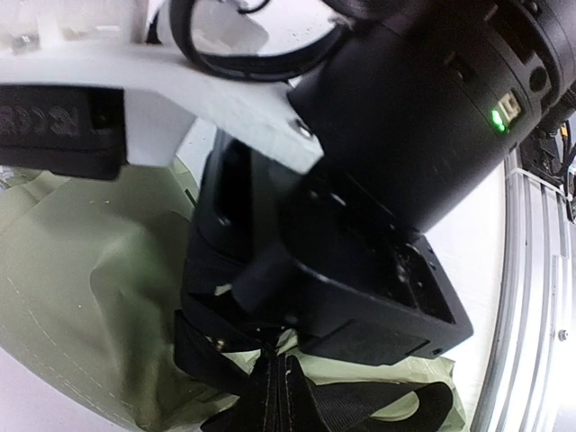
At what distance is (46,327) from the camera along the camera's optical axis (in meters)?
0.109

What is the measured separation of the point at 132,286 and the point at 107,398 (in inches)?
2.18

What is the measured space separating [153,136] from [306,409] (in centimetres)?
7.1

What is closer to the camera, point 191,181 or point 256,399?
point 256,399

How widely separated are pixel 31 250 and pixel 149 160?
112 mm

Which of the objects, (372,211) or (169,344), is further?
(169,344)

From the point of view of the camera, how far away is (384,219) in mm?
64

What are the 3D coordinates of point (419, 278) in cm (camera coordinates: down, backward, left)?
(1.5, -6.3, -3.2)

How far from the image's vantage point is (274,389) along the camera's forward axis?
0.072 meters

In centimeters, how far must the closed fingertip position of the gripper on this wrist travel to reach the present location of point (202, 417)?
7.1

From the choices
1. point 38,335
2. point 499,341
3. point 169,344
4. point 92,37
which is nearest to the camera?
point 92,37

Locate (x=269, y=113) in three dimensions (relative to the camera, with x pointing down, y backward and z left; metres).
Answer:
(-0.018, -0.055, 0.002)

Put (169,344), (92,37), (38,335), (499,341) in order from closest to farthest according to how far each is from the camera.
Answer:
(92,37), (38,335), (169,344), (499,341)

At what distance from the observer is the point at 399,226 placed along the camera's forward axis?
0.216 ft

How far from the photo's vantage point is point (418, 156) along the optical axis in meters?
0.057

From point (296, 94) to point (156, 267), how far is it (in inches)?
4.25

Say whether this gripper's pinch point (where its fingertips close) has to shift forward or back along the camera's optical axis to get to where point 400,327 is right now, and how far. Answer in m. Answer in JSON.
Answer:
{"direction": "back", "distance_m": 0.042}

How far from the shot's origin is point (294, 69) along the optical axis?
62 mm

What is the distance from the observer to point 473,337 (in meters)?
0.208

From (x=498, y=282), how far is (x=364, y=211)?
0.258m

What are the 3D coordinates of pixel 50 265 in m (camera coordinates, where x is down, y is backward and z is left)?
(0.025, -0.114, 0.107)

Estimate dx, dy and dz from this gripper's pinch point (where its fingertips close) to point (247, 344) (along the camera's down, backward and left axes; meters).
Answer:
(-0.004, -0.009, 0.012)

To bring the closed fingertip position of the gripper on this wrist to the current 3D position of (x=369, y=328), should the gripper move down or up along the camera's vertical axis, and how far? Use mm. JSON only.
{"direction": "up", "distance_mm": 31}

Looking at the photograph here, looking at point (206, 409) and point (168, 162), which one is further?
point (206, 409)

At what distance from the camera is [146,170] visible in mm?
137

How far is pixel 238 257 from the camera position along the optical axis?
6.9cm

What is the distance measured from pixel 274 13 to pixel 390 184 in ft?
1.424
